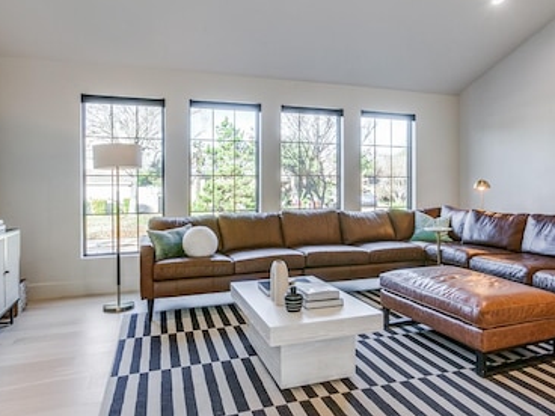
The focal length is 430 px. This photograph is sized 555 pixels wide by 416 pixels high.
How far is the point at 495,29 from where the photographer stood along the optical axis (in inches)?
175

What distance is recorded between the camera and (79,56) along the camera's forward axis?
4.43 metres

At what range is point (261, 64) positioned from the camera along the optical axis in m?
4.77

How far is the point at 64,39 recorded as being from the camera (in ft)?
13.7

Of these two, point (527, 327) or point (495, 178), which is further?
point (495, 178)

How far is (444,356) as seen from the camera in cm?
278

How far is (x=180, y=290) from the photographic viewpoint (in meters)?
3.79

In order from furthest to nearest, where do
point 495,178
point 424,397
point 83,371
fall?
point 495,178, point 83,371, point 424,397

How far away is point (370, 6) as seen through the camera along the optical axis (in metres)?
3.97

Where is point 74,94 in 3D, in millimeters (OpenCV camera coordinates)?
(-2056, -1181, 4546)

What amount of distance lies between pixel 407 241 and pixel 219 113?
2.63 meters

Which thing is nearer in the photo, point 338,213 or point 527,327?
point 527,327

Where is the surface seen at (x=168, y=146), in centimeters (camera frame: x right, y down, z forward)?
(-117, -68, 479)

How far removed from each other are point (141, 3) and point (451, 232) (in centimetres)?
396

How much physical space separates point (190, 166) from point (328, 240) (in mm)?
1751

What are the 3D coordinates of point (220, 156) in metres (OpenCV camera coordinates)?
(-0.63, -0.62, 5.03)

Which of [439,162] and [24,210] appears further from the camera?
[439,162]

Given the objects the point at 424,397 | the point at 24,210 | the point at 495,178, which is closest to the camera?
the point at 424,397

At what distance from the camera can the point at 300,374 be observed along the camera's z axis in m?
2.45

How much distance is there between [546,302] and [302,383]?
1.57m

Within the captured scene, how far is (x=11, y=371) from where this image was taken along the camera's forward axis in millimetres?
2821

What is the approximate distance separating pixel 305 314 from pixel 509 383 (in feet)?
3.99

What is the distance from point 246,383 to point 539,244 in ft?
10.1
